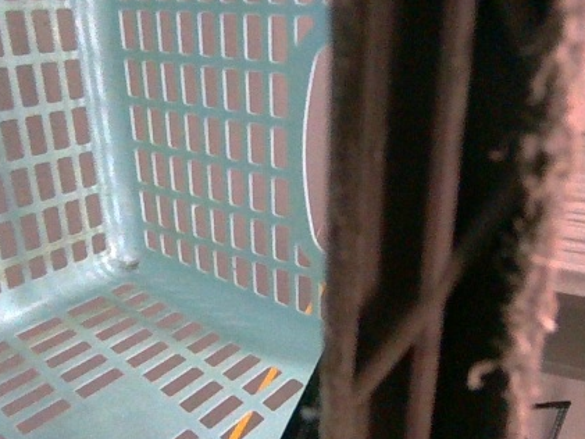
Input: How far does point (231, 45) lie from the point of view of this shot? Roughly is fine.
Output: Approximately 0.27 m.
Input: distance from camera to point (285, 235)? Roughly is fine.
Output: 0.29 m or so.
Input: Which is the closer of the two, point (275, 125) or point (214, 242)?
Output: Point (275, 125) sits closer.
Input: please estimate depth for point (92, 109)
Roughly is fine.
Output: 0.33 m or so.
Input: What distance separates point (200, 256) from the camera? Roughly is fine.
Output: The camera is 0.34 m from point (200, 256).
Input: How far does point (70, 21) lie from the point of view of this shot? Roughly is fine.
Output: Its depth is about 0.31 m.
